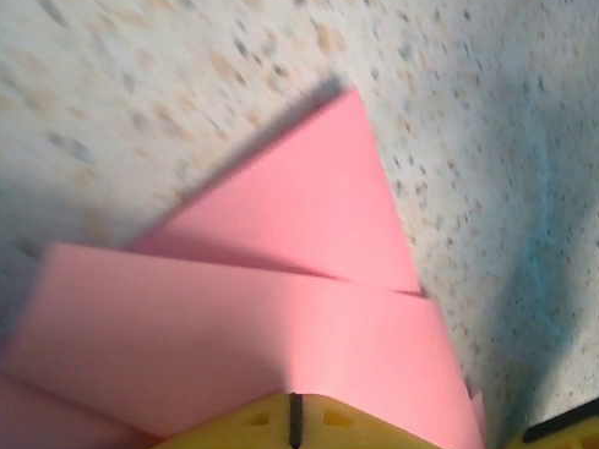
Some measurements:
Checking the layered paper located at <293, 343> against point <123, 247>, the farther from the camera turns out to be the layered paper located at <293, 343>.
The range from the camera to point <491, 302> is 15.1 cm.
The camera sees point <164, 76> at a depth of 7.1 cm.
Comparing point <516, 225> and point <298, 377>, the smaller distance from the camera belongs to point <298, 377>.
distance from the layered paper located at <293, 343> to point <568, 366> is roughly 17.3 cm
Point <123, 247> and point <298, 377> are 4.5 cm apart.
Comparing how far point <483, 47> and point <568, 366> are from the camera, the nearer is point <483, 47>.
